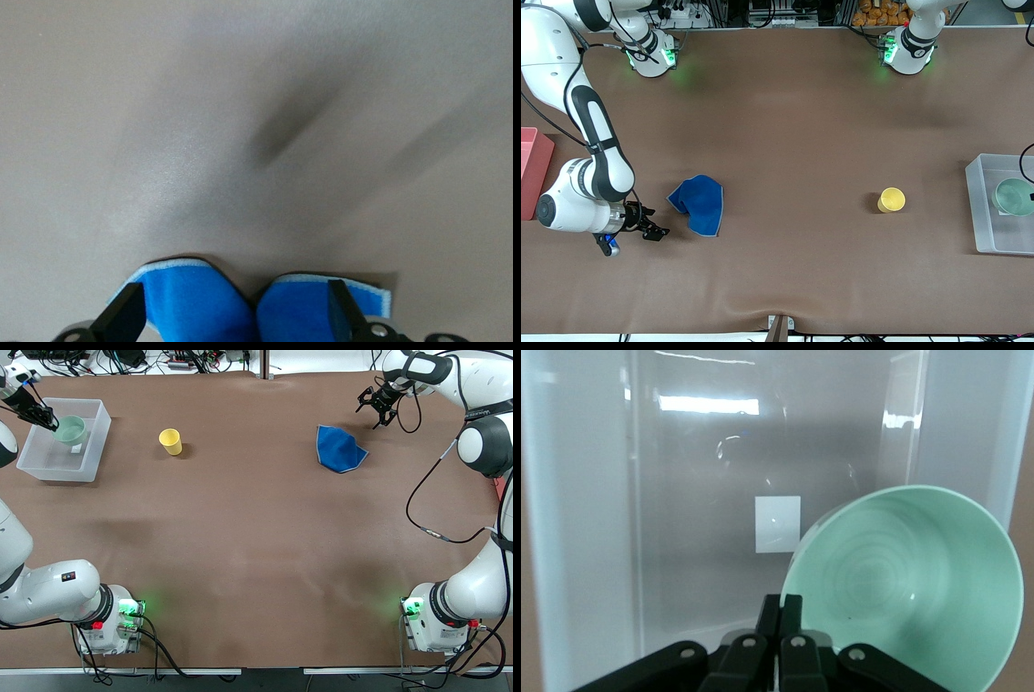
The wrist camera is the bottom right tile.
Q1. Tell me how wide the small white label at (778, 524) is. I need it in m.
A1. 0.036 m.

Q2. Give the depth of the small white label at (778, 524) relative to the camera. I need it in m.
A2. 0.277 m.

